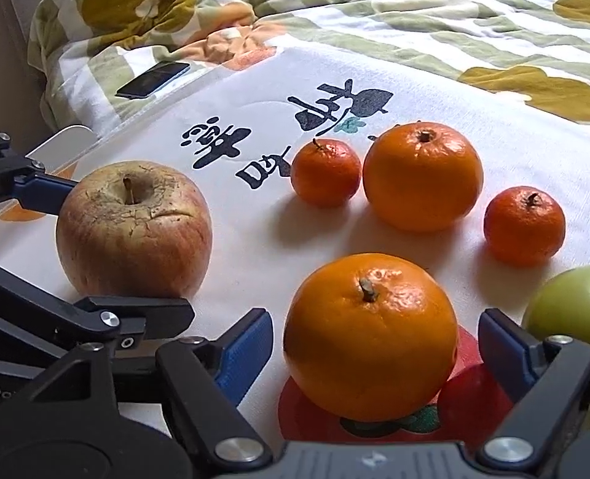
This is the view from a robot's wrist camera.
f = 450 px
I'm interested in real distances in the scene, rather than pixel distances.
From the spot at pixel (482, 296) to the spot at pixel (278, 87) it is 22.9 cm.
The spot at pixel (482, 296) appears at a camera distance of 18.9 cm.
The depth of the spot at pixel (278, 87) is 34.0 cm.
